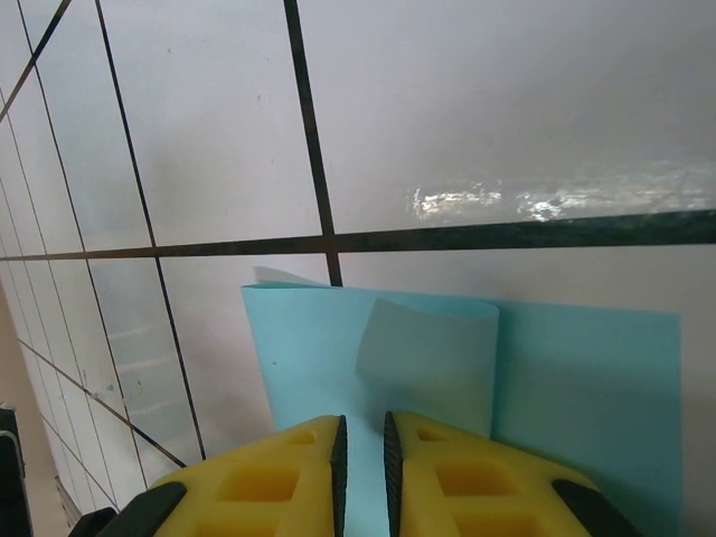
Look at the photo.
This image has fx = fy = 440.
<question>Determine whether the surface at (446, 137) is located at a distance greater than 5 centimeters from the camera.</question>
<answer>yes</answer>
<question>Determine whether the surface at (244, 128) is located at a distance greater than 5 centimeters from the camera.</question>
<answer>yes</answer>
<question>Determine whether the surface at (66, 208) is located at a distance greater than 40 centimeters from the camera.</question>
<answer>no</answer>
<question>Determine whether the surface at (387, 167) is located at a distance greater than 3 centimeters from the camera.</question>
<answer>yes</answer>
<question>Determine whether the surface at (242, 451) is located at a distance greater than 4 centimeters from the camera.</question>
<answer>yes</answer>
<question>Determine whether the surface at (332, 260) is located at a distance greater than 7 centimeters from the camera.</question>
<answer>yes</answer>
